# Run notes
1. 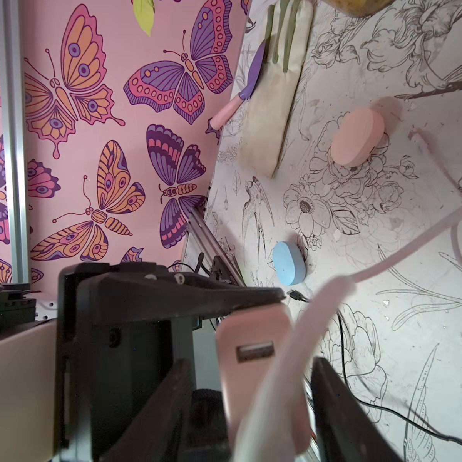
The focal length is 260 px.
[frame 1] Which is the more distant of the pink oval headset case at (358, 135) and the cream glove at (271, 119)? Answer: cream glove
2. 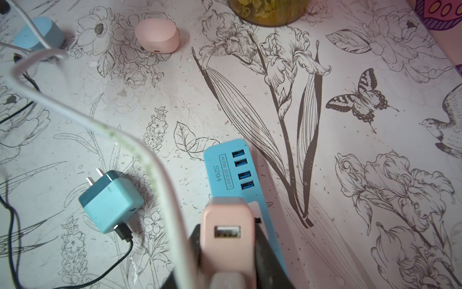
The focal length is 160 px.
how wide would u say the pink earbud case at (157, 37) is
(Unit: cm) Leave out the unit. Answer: 6.1
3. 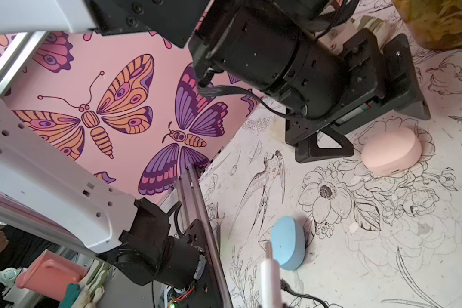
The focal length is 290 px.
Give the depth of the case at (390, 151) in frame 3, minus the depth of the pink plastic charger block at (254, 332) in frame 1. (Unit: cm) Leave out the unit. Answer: 22.2
